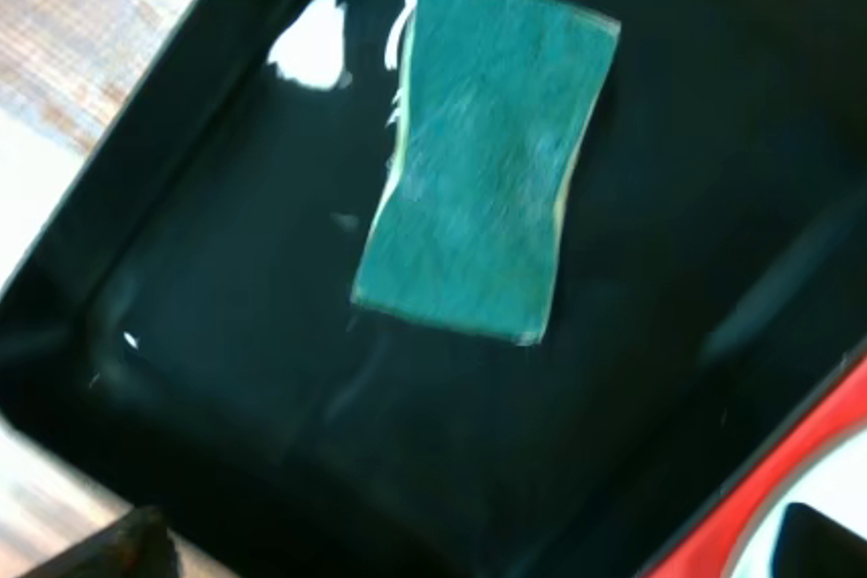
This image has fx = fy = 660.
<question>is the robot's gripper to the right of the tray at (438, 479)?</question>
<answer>Yes.</answer>
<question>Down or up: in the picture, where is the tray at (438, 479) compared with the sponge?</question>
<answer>Down.</answer>
